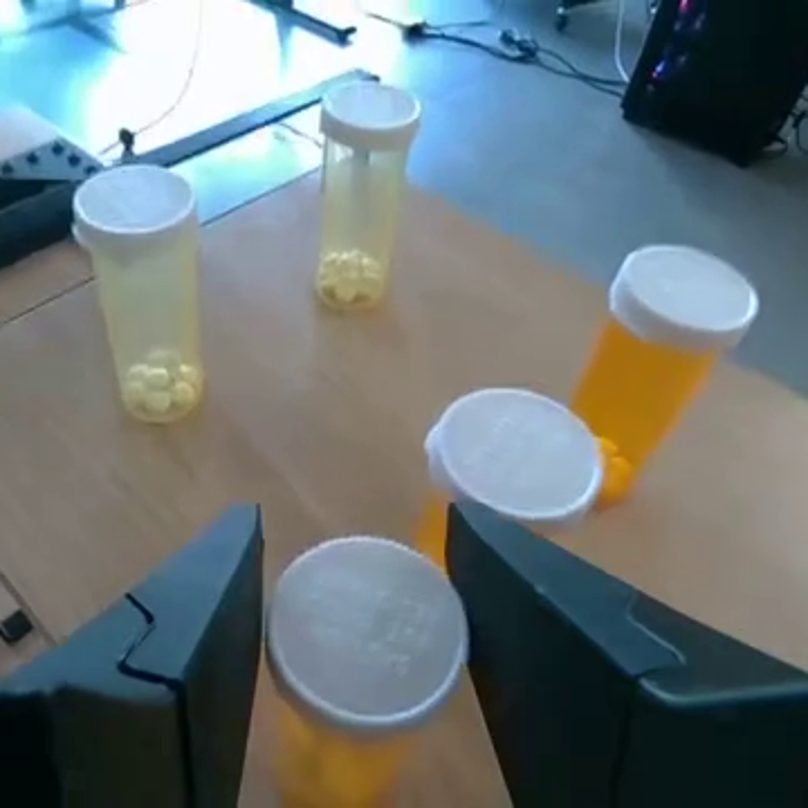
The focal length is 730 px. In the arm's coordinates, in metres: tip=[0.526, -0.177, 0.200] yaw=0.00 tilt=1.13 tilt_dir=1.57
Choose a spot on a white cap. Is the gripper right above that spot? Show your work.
White cap: at (366, 634)
Spot straight below the gripper: (344, 683)
Offset right in the image ~ -0.002 m
Offset up in the image ~ -0.021 m (as if seen from straight overhead; perspective puts the point's pixel above the landing spot)
Image right, in the arm's axes = (cos(yaw), sin(yaw)) = (cos(0.00), sin(0.00)) = (1.000, 0.000)
Image up, in the arm's axes = (-sin(yaw), cos(yaw)) = (0.000, 1.000)
Move = offset right * image right + offset up * image up = -0.002 * (1.000, 0.000) + (-0.021) * (0.000, 1.000) = (-0.002, -0.021) m
New position = tip + move = (0.526, -0.177) + (-0.002, -0.021) = (0.524, -0.198) m
Distance to move = sqrt((-0.002)**2 + (-0.021)**2) = 0.021 m
Lined up (within 0.02 m)? 0.021 >= 0.02, so no
